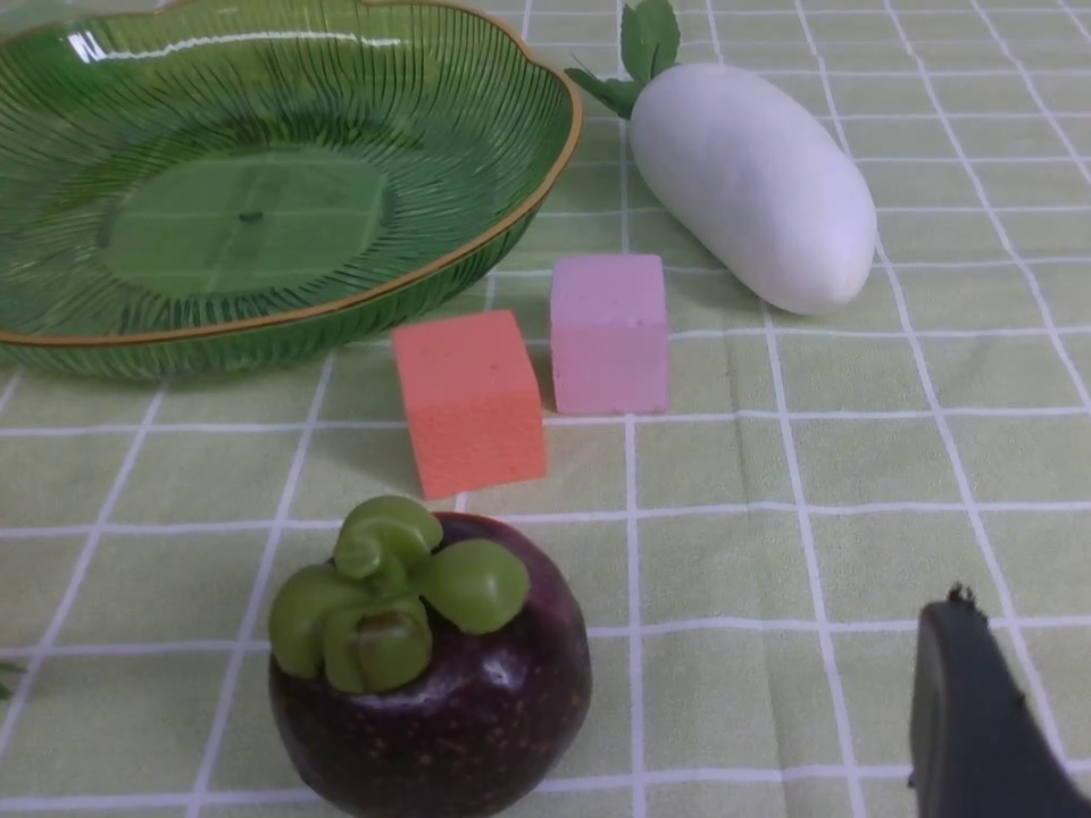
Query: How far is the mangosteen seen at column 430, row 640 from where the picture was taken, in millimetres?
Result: Depth: 192mm.
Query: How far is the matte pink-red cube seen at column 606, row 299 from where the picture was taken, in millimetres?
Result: Depth: 298mm.
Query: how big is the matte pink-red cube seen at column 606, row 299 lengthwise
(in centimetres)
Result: I'd put the matte pink-red cube seen at column 606, row 299 at 4.8cm.
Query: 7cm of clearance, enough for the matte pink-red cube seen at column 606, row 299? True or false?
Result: True.
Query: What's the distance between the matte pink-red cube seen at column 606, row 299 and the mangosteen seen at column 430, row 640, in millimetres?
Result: Roughly 134mm in a straight line.
